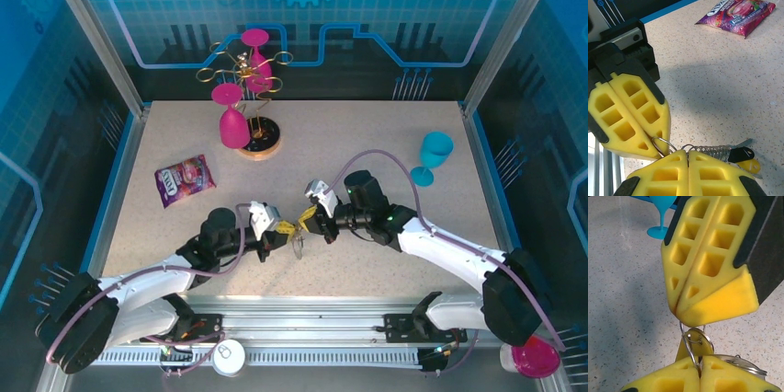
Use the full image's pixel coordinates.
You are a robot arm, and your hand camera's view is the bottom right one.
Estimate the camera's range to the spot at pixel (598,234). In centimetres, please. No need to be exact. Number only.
49
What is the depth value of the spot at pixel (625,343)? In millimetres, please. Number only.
274
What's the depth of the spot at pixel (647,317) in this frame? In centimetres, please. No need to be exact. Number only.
31
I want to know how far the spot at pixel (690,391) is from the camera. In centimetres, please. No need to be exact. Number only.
6
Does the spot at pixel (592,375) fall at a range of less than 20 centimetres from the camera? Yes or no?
No.
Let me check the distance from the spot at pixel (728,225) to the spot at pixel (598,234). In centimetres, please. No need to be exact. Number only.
48
